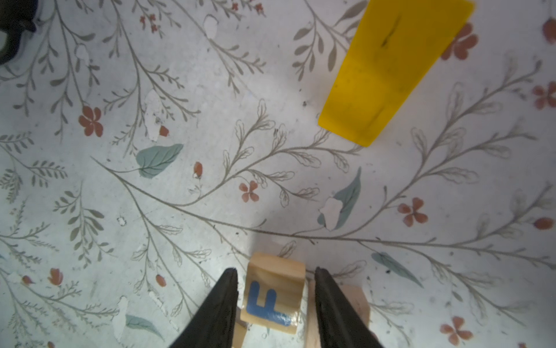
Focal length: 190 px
Turn this picture upside down. Is the striped orange-yellow block at (406,30) then on the right or left of the tan block at (275,279)?
left
If this photo were rotated 90 degrees clockwise, would the striped orange-yellow block at (406,30) end up below or above the tan block at (275,279)?
below
If the striped orange-yellow block at (406,30) and the tan block at (275,279) swapped places, would the striped orange-yellow block at (406,30) end up closer to the camera than it is now?
no
If a horizontal line swept up the image from its bottom edge, which would it touch first, the striped orange-yellow block at (406,30) or the tan block at (275,279)?
the tan block
